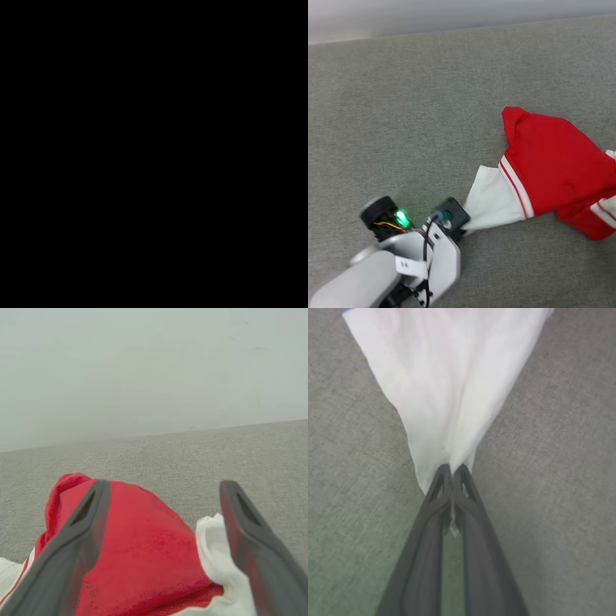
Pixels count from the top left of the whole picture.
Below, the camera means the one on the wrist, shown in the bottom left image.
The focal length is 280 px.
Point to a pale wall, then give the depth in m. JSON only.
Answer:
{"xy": [82, 356], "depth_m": 0.573}

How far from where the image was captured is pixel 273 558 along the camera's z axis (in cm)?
7.3

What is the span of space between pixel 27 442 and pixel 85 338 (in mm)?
297

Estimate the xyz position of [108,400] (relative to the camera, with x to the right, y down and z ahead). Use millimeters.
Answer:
(-101, -136, 619)

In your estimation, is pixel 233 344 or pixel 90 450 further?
pixel 233 344

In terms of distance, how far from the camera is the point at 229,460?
34.0 cm

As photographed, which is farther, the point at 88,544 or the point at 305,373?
the point at 305,373

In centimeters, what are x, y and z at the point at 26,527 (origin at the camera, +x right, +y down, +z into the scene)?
(-13.3, 6.8, 28.8)

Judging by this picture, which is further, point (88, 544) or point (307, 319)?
point (307, 319)

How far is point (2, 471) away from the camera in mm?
409

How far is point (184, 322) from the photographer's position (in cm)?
52.7

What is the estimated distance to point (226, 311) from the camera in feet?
1.68

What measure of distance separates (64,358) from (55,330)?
0.05m

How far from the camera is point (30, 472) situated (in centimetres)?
39.2

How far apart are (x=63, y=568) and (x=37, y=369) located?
0.61 metres

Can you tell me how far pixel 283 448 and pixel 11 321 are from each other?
0.55 meters

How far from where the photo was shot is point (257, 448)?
36.0 cm

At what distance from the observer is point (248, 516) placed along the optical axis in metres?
0.09
